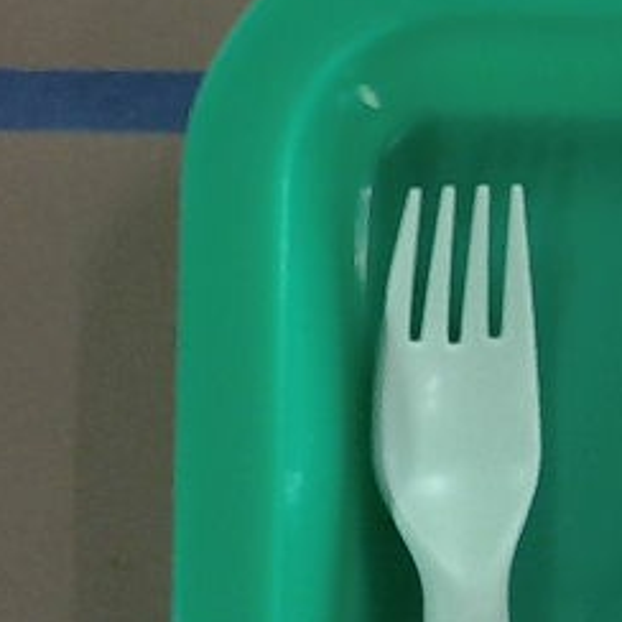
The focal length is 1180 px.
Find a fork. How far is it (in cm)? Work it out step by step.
Pixel: (460, 472)
Edges: (393, 521), (526, 521)
Apparent size = 526 - 393 = 133 px
True size ≈ 1.9 cm
Depth = focal length * true size / apparent size = 1180 * 1.9 / 133 = 16.9 cm
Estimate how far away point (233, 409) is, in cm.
15.7
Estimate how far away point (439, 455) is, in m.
0.17
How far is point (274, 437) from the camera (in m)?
0.16
